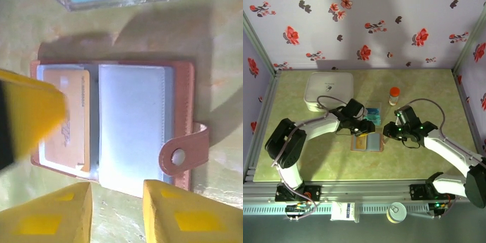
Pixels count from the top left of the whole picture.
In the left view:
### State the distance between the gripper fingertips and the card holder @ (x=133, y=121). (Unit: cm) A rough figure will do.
About 11 centimeters

